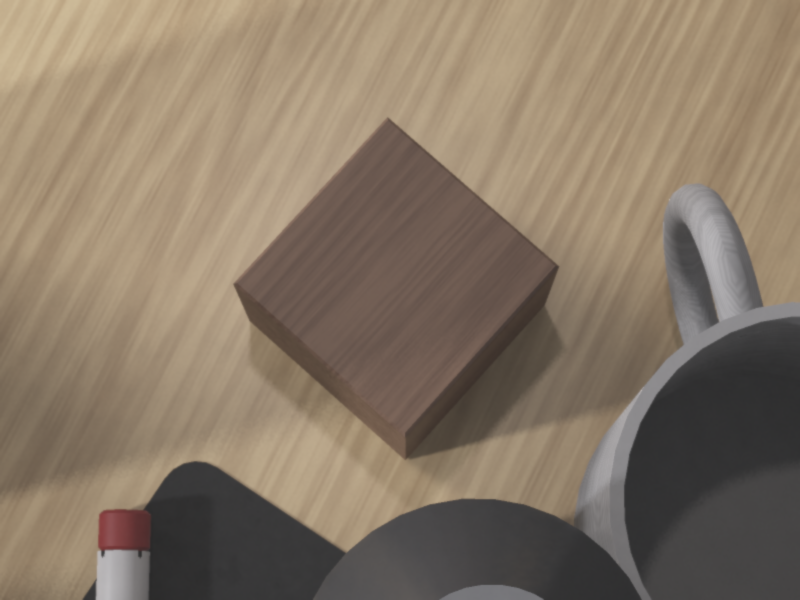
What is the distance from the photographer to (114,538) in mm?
518

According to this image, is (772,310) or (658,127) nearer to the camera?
(772,310)

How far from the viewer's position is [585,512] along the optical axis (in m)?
0.50

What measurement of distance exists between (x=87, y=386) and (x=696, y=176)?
0.17m

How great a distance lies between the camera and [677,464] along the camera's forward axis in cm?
52.9

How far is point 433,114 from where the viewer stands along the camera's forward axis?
0.55 m

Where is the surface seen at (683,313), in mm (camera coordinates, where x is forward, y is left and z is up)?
(514, -69, -3)

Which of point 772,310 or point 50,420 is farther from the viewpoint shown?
point 50,420

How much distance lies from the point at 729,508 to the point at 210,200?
15.3 cm

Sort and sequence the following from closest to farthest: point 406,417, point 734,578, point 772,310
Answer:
point 772,310, point 406,417, point 734,578

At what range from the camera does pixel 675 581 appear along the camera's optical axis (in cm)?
52.4

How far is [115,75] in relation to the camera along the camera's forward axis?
1.810ft

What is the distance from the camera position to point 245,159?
54.8cm

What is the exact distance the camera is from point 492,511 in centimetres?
37.9

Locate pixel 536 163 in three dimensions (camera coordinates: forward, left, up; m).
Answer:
(0.547, -0.035, 0.035)

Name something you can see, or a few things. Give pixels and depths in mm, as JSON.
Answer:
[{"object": "mug", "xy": [707, 432], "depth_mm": 531}]

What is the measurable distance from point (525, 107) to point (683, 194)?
0.08m

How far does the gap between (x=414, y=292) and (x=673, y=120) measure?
0.334 ft
